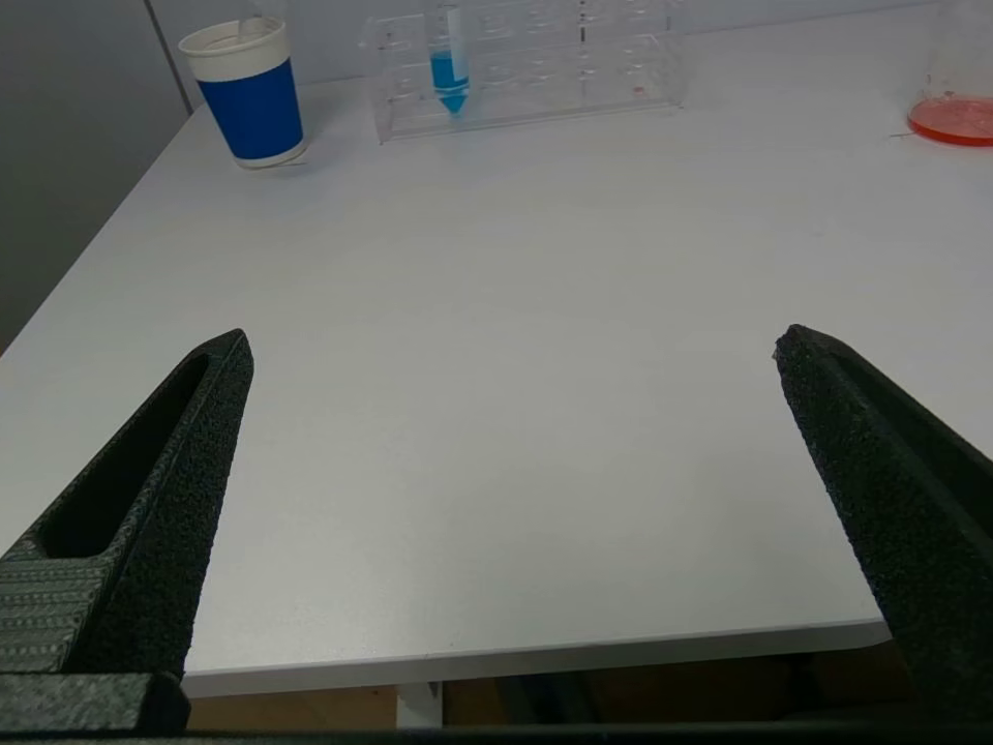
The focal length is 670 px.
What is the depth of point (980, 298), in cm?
30.4
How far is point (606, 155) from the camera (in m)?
0.457
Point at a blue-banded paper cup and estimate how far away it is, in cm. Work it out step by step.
Position in the image: (240, 68)
Edge pixels: (207, 101), (294, 86)
Apparent span = √((294 - 207)² + (101 - 86)²) = 88 px
Real span ≈ 6.3 cm
Depth = focal length · real span / apparent span = 670 · 6.3 / 88 = 48.0 cm
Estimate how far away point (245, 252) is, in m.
0.423
